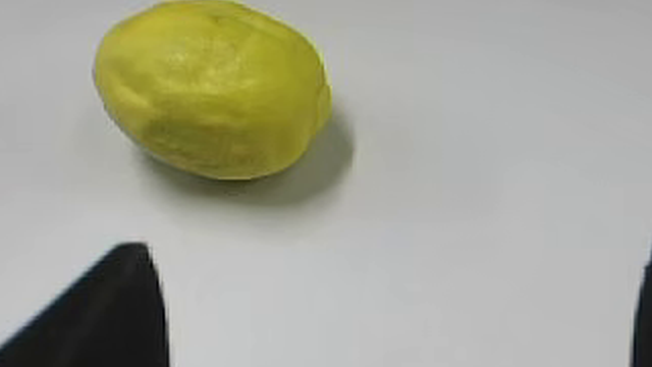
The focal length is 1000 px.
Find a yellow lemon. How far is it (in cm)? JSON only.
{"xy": [212, 88], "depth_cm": 36.4}
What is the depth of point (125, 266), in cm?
11.0
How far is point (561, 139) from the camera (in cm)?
41.6
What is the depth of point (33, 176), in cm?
41.1
